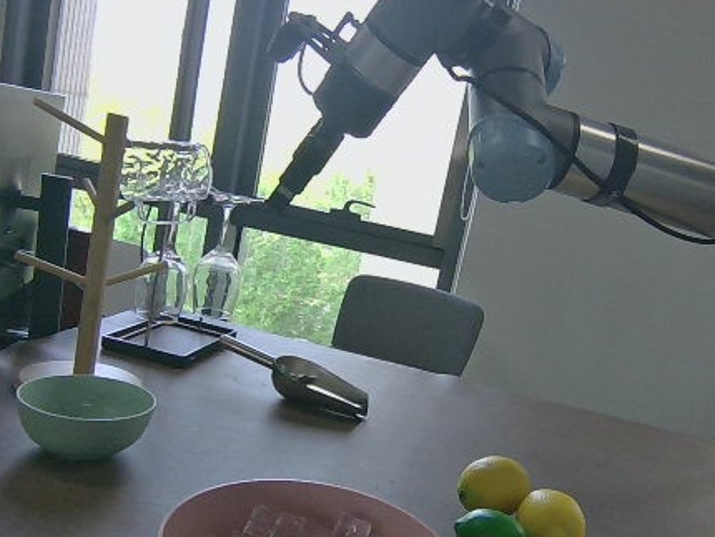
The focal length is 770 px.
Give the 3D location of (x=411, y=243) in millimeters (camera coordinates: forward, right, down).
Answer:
(2862, 200, -91)

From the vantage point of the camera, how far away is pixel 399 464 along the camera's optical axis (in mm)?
929

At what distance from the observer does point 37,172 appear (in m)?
1.25

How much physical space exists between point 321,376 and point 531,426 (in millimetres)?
344

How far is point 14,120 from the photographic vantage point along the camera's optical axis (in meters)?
1.12

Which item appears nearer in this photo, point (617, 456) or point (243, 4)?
point (617, 456)

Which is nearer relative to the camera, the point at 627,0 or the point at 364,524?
the point at 364,524

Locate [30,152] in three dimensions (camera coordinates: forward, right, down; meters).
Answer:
(1.193, -0.483, -0.171)

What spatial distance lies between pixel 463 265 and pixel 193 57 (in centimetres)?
124.8

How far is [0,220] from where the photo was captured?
1.13 m

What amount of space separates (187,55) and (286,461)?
848 mm

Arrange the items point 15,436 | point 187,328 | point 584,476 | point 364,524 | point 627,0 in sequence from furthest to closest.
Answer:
point 627,0 → point 187,328 → point 584,476 → point 15,436 → point 364,524

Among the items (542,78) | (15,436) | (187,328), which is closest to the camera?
(542,78)

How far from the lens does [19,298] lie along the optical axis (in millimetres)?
1357

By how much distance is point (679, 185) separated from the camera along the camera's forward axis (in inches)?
29.35

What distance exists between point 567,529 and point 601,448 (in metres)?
0.43

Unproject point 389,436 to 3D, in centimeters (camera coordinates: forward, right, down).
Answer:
(102.1, 4.3, 22.5)

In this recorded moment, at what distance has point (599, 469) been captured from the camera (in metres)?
1.04

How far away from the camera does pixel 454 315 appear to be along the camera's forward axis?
2.27 meters

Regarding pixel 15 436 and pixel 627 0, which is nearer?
pixel 15 436

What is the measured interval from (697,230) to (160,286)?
75.5 centimetres

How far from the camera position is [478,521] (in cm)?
71.1

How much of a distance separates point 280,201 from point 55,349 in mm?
489
